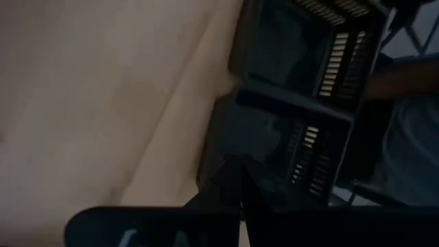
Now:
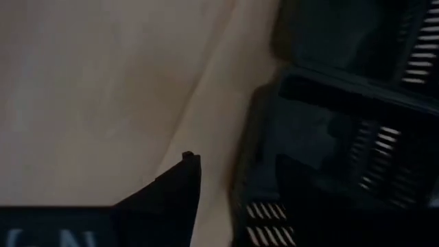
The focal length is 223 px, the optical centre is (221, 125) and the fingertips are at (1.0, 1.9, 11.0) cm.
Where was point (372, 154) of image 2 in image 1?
[302, 148]
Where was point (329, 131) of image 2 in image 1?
[271, 131]
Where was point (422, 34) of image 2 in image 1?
[329, 63]
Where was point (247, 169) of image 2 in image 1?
[212, 157]
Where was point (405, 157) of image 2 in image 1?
[322, 148]
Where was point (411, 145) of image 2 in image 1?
[326, 139]
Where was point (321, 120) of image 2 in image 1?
[265, 121]
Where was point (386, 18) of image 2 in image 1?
[308, 51]
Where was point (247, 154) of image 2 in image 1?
[211, 146]
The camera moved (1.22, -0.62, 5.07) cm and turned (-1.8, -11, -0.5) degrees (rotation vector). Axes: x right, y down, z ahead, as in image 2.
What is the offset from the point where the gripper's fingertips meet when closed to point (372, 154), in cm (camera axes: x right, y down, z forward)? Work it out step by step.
Match in image 1: (302, 148)
Lens distortion: small, but the parallax is too slight for a reliable depth
Estimated depth ≈ 19.0 cm
Right of the camera ≈ 13.1 cm
Down from the camera ≈ 2.5 cm
Offset = (right, down, depth) − fingertips = (13.1, 2.5, 19.0) − (1.0, 1.9, 11.0) = (12.1, 0.6, 8.0) cm
Between the fingers? no
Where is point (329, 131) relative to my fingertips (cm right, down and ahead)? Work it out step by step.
Match in image 1: (271, 131)
Lens distortion: small, but the parallax is too slight for a reliable depth
Estimated depth ≈ 19.3 cm
Right of the camera = (x − centre x) × depth ÷ focal length = (329 − 221) × 19.3 ÷ 223 = 9.3 cm
Down from the camera = (y − centre y) × depth ÷ focal length = (131 − 125) × 19.3 ÷ 223 = 0.5 cm
Offset = (right, down, depth) − fingertips = (9.3, 0.5, 19.3) − (1.0, 1.9, 11.0) = (8.3, -1.4, 8.3) cm
Between the fingers? no
